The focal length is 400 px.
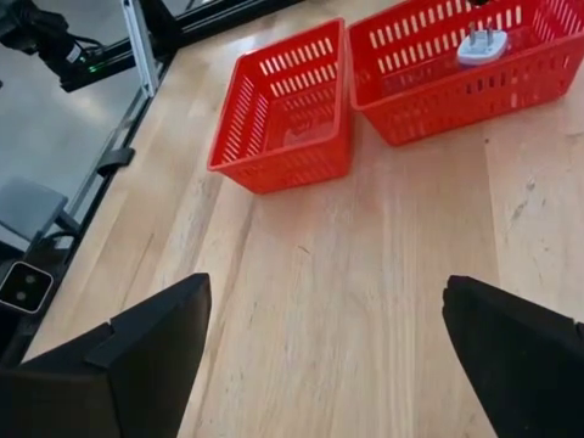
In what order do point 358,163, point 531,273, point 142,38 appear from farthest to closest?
point 142,38 → point 358,163 → point 531,273

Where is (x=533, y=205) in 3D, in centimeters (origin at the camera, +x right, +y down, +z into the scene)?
(14.8, -0.9, 24.1)

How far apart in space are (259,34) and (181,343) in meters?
0.53

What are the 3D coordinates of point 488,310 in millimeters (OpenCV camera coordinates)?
(42, 20, 84)

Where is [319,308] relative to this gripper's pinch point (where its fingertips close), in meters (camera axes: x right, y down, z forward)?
(0.009, 0.042, 0.157)

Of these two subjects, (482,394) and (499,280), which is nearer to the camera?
(482,394)

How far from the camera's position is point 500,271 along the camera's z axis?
228mm

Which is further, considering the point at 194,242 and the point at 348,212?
the point at 194,242

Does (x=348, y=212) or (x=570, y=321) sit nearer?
(x=570, y=321)

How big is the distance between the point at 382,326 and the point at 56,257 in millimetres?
371

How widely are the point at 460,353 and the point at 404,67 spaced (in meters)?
0.32

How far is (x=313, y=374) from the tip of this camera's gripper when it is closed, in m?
0.16

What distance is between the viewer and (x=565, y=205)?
0.23 m

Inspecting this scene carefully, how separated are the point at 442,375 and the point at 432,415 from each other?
0.84 inches

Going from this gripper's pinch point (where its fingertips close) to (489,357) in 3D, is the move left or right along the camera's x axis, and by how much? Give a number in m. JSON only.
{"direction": "right", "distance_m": 0.033}

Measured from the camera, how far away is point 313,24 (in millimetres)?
481

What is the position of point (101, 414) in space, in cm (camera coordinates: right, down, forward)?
(-2.8, 2.8, 5.6)

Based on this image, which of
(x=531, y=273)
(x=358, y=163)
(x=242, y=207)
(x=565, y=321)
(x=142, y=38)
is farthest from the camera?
(x=142, y=38)

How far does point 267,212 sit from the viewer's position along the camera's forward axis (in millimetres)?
340

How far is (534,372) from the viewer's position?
0.07 meters

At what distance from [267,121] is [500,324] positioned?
354 mm

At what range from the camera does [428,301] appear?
237mm

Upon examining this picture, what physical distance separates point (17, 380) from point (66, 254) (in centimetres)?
46.3

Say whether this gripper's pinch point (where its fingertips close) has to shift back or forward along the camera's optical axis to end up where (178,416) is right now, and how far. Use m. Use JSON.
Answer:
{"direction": "back", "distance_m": 0.025}

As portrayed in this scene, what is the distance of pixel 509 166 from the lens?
0.26 metres

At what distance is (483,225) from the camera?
248 mm

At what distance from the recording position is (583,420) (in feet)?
0.20
